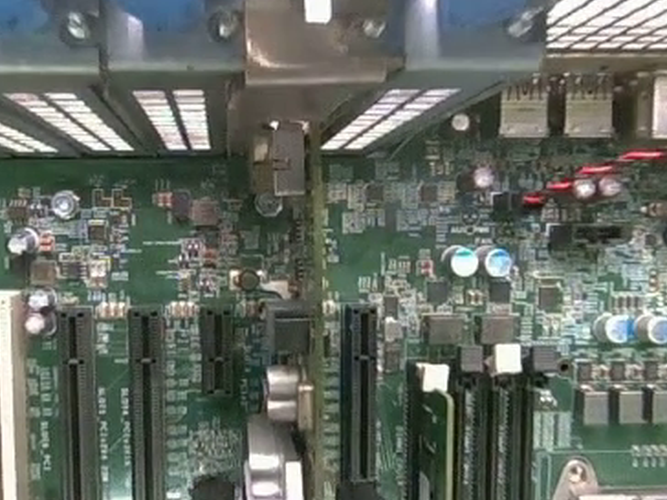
- lens-to-motherboard @ (154, 240) distance: 20.5cm
- lens-to-gpu @ (277, 478) distance: 14.7cm
- lens-to-spot at pixel (391, 467) distance: 21.6cm
- lens-to-spot at pixel (528, 262) distance: 22.2cm
- lens-to-spot at pixel (79, 152) distance: 19.3cm
